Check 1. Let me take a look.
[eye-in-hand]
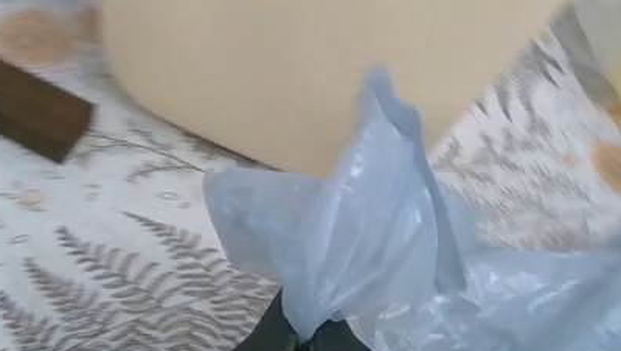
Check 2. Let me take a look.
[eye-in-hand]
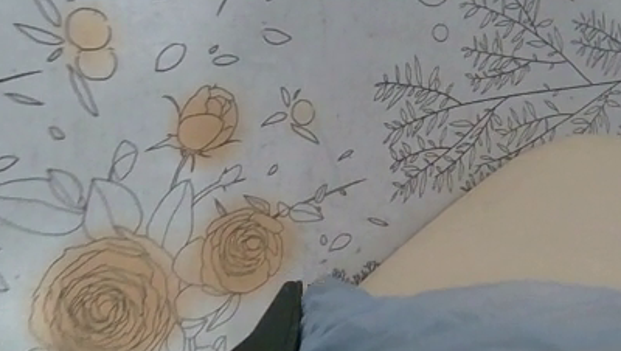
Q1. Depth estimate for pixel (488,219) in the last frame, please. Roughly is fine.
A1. approximately 211 millimeters

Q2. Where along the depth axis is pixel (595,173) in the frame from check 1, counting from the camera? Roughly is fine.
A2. approximately 430 millimeters

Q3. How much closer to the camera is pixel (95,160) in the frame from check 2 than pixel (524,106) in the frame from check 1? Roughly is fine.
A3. 275 millimeters

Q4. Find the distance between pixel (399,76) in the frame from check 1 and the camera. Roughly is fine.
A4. approximately 272 millimeters

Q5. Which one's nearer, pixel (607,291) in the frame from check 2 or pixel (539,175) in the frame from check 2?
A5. pixel (607,291) in the frame from check 2

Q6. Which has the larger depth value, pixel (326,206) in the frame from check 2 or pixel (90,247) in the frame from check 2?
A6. pixel (326,206) in the frame from check 2

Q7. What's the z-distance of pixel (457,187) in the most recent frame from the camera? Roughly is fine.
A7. approximately 233 millimeters

